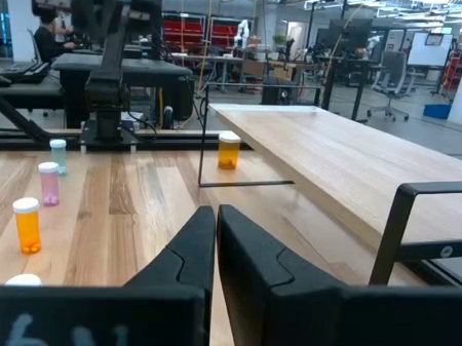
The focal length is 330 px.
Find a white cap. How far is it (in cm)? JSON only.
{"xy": [27, 205], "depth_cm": 36.6}
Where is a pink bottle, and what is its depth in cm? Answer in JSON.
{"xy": [47, 167], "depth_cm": 47.0}
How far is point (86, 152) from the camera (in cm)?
71.4
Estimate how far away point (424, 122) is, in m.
4.191
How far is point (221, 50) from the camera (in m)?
3.828
